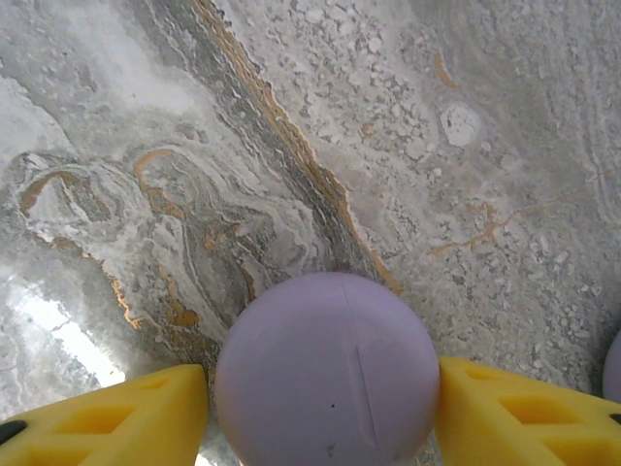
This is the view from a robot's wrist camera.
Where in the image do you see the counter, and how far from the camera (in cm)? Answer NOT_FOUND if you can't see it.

(437, 146), 9.6 cm

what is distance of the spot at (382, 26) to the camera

Roughly 9.3 cm

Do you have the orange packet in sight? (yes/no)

No

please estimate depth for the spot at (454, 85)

Roughly 9.5 cm

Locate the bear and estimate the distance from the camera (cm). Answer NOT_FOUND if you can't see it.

NOT_FOUND

